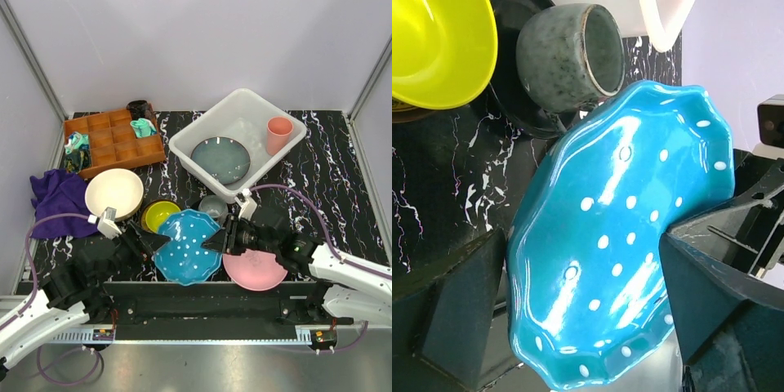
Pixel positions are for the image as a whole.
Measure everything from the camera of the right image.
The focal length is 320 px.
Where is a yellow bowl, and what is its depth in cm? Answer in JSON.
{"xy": [416, 49], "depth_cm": 22.2}
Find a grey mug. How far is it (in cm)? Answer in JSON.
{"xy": [571, 53], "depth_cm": 26.1}
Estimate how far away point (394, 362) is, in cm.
6.4
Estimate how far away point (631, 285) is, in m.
0.219
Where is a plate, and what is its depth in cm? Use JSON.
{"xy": [628, 237], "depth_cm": 20.1}
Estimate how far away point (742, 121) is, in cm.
75.5
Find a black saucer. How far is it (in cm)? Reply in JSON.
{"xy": [518, 106], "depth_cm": 30.2}
